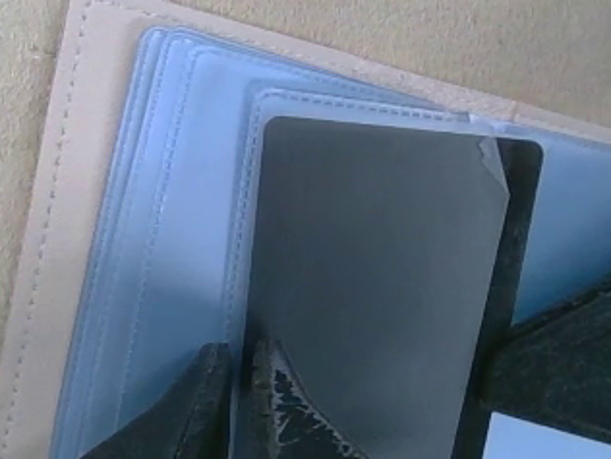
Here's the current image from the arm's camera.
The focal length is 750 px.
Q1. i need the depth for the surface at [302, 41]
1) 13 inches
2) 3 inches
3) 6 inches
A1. 3) 6 inches

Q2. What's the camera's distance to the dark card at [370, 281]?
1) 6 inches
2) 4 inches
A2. 1) 6 inches

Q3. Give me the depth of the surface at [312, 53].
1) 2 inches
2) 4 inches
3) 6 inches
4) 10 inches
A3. 3) 6 inches

